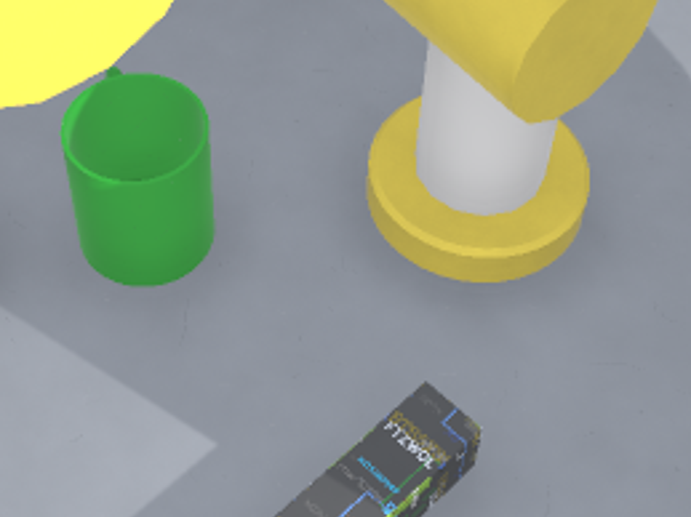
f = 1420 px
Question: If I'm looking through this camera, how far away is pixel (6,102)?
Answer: 413 mm

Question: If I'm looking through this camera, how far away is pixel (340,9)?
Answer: 1046 mm

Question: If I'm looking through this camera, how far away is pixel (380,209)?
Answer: 908 mm

